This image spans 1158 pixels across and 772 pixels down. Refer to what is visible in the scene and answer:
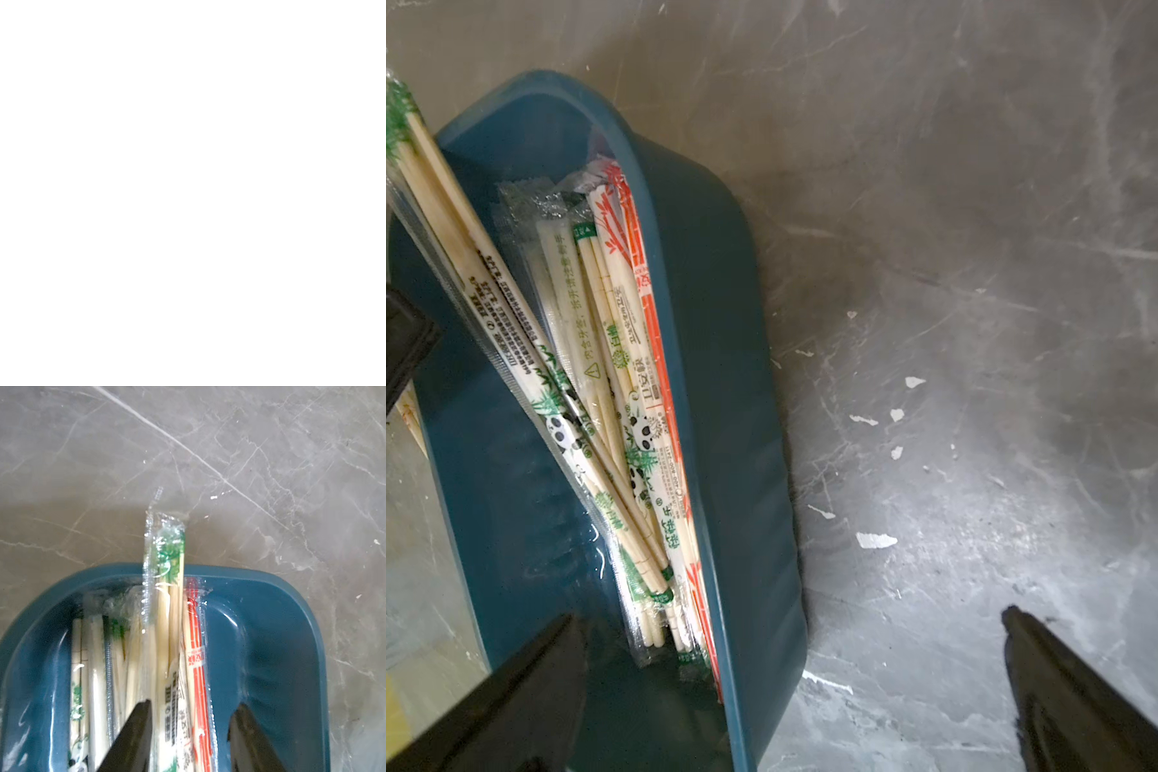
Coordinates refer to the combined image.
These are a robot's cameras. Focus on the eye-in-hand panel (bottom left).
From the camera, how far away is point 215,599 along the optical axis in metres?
0.180

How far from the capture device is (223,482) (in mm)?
205

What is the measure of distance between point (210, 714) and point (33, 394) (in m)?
0.224

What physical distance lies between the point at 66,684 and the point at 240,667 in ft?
0.387

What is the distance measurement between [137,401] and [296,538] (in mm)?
169

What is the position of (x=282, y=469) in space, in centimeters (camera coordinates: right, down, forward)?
(8.2, -9.5, 23.3)

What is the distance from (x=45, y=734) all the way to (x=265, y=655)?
0.141 metres

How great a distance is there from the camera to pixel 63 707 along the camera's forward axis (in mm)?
143

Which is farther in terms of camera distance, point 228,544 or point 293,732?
point 228,544

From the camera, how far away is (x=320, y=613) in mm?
241

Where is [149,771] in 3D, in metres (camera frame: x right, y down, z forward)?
(-0.017, 0.070, 0.099)

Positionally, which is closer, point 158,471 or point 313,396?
point 158,471

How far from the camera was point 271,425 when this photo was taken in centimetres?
23.1

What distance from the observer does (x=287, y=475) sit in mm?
236

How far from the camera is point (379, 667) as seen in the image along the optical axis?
272mm

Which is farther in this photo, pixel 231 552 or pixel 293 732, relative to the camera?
pixel 231 552

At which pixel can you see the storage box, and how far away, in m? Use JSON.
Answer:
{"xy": [285, 604], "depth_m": 0.148}

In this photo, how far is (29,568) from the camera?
14.5 centimetres
